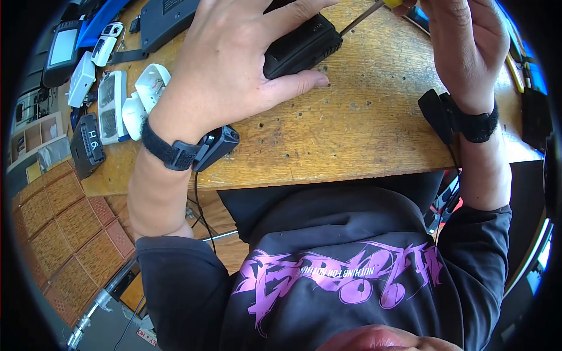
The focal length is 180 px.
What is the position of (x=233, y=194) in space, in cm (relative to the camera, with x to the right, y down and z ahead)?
(-12.7, 4.4, 45.2)

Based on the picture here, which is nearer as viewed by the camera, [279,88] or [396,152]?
[279,88]

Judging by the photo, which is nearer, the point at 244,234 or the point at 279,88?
the point at 279,88

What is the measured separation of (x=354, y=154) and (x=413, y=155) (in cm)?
8.5

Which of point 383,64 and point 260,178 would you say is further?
point 260,178

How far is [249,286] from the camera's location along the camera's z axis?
22.6cm

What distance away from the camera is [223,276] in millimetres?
275

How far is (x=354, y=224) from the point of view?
0.868 ft

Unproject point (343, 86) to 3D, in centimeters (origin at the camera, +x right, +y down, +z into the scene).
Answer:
(6.8, -10.2, 17.4)

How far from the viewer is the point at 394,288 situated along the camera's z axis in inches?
6.83

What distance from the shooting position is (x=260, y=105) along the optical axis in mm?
147

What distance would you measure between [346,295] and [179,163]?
247 mm

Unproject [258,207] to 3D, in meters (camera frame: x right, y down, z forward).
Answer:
(-0.060, 0.073, 0.431)

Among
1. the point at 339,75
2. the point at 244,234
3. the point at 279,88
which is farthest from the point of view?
the point at 244,234

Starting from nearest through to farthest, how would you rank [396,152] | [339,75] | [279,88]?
[279,88], [339,75], [396,152]

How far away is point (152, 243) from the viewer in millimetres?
220

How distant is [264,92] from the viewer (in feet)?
0.461

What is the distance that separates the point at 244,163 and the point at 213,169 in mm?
49

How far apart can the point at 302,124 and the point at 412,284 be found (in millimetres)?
261

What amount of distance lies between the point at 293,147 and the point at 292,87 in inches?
3.11

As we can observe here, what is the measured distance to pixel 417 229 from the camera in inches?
10.96

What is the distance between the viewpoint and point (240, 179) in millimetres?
241

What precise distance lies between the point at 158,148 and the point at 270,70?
4.84 inches
